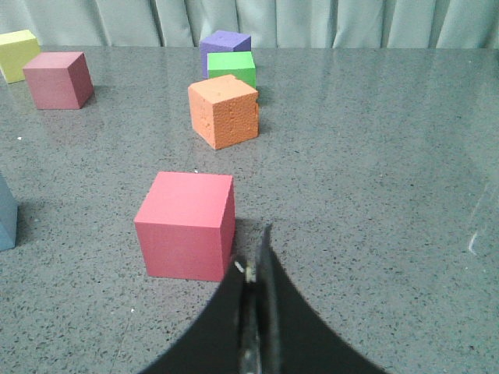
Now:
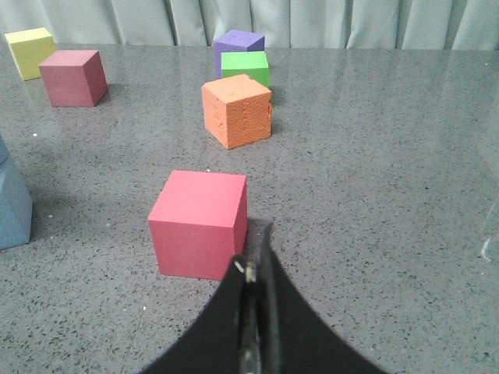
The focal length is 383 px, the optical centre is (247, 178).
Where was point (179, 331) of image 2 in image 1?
[167, 333]
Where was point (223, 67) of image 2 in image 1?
[209, 67]
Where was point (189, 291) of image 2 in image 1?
[177, 292]
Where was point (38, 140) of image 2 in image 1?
[23, 144]
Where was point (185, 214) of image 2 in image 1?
[172, 215]
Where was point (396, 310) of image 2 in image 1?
[383, 306]
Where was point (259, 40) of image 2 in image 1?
[245, 41]
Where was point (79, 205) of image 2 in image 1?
[66, 208]
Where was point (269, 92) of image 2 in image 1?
[256, 92]
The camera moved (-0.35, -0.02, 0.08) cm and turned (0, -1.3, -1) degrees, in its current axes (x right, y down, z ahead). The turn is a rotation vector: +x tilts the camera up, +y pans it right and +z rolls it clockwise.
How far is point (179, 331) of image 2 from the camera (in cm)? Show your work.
In image 1: (167, 333)
Lens distortion: small
Without the rotation = (167, 333) rotated by (0, 1.3, 1) degrees = (173, 331)
Disparity in x = 173 - 179 = -6 px, too small to triangulate
Estimated depth ~ 26.6 cm
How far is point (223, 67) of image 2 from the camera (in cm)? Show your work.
In image 1: (209, 67)
Lens distortion: small
Without the rotation = (209, 67) rotated by (0, 1.3, 1) degrees = (220, 67)
Disparity in x = 220 - 223 = -3 px, too small to triangulate
Estimated depth ~ 49.6 cm
